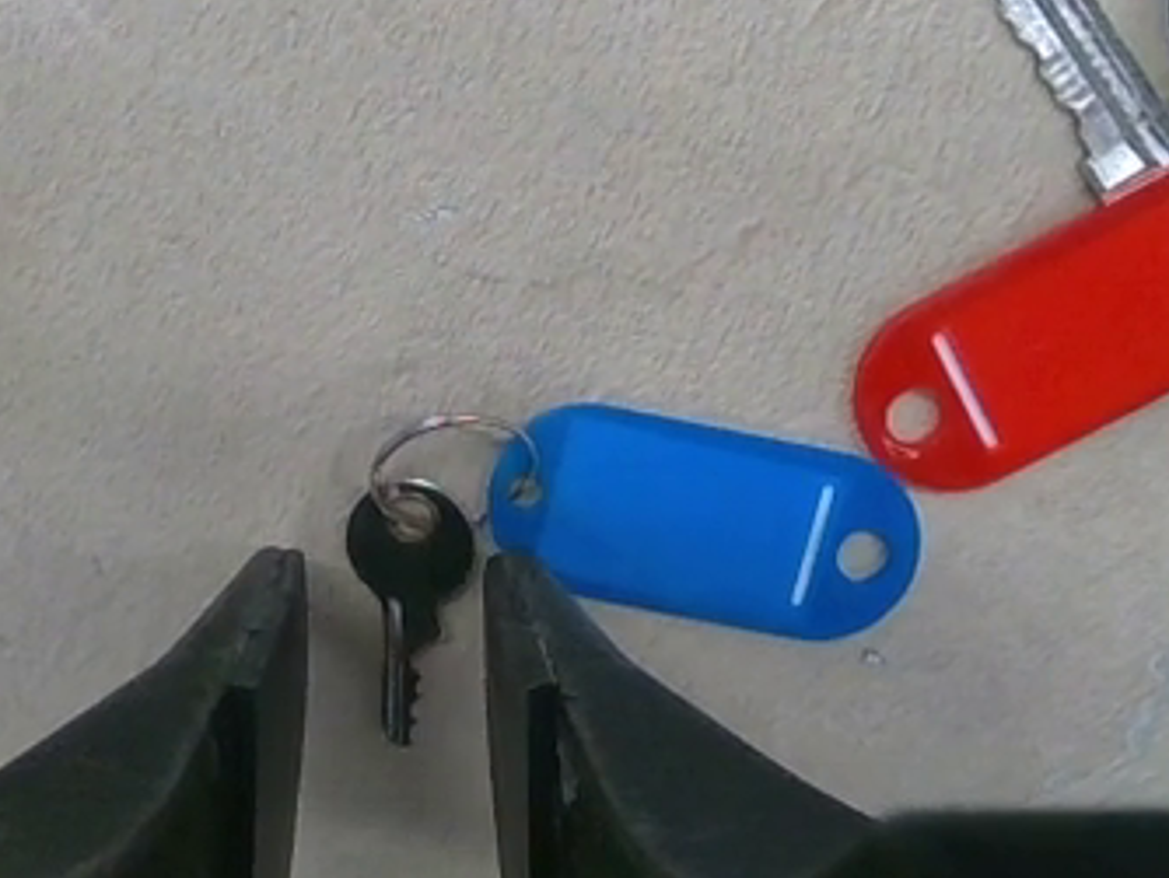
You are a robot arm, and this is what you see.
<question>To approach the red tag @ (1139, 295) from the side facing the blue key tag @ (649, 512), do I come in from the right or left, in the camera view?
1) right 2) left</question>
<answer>2) left</answer>
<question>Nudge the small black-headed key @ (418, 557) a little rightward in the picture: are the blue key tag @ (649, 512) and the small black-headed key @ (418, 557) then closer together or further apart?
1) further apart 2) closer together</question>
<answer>2) closer together</answer>
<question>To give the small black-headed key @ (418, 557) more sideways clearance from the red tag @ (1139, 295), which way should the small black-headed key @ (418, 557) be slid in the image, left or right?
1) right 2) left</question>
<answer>2) left</answer>
